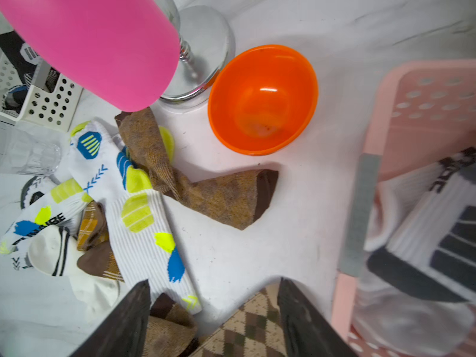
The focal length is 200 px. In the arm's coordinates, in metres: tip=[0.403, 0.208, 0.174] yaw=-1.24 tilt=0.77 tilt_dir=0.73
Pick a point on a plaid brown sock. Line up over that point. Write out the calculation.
Plaid brown sock: pixel (231, 198)
Where the gripper would land: (260, 255)
Offset right in the picture ≈ -0.027 m
Offset up in the picture ≈ 0.060 m
Picture right, in the arm's axes = (cos(yaw), sin(yaw)) = (cos(-1.24), sin(-1.24)) = (0.325, -0.946)
Picture up, in the arm's axes = (-sin(yaw), cos(yaw)) = (0.946, 0.325)
Move = offset right · picture right + offset up · picture up = -0.027 · (0.325, -0.946) + 0.060 · (0.946, 0.325) = (0.048, 0.045) m
New position = tip + move = (0.403, 0.208) + (0.048, 0.045) = (0.451, 0.253) m
Distance to move = √(0.048² + 0.045²) = 0.066 m
Lined up already (within 0.02 m)? 0.066 ≥ 0.02, so no
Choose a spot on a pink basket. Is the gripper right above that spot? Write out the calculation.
Pink basket: pixel (440, 109)
Where the gripper would land: (260, 255)
Offset right in the picture ≈ 0.159 m
Offset up in the picture ≈ 0.119 m
Picture right, in the arm's axes = (cos(yaw), sin(yaw)) = (cos(-1.24), sin(-1.24)) = (0.325, -0.946)
Picture up, in the arm's axes = (-sin(yaw), cos(yaw)) = (0.946, 0.325)
Move = offset right · picture right + offset up · picture up = 0.159 · (0.325, -0.946) + 0.119 · (0.946, 0.325) = (0.164, -0.112) m
New position = tip + move = (0.403, 0.208) + (0.164, -0.112) = (0.567, 0.096) m
Distance to move = √(0.164² + (-0.112)²) = 0.199 m
Lined up (within 0.02 m)? 0.199 ≥ 0.02, so no
